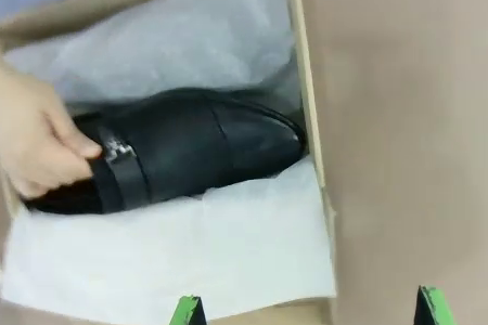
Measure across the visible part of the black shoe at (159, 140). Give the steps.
Physical span ≈ 9.4 cm
Opposite edges: (151, 97), (171, 200)
Apparent span = √((171 − 151)² + (200 − 97)²) = 105 px
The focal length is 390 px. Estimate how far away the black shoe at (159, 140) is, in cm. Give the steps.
Depth = focal length × physical span ÷ apparent span = 390 × 9.4 ÷ 105 = 34.9 cm
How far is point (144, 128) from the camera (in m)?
0.315
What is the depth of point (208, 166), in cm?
33.5
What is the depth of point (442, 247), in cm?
46.9
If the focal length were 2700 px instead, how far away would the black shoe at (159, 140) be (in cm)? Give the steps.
Depth = focal length × physical span ÷ apparent span = 2700 × 9.4 ÷ 105 = 241.7 cm
